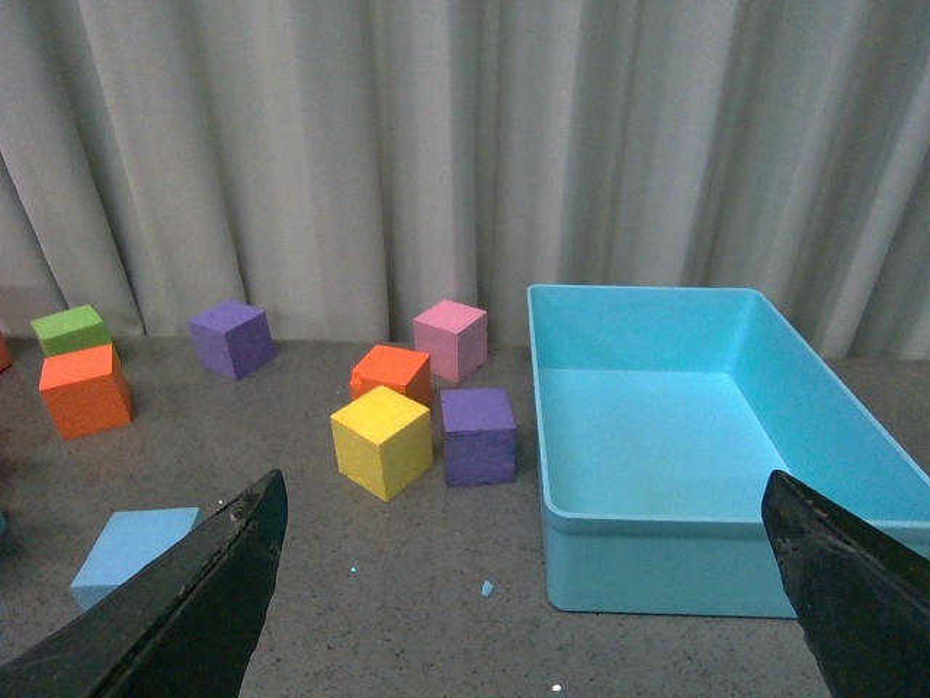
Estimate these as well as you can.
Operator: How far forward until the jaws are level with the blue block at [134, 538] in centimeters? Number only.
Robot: 18.4
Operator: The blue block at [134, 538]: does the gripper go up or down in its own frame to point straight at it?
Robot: down
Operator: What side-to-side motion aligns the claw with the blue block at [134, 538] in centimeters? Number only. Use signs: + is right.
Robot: -22.2
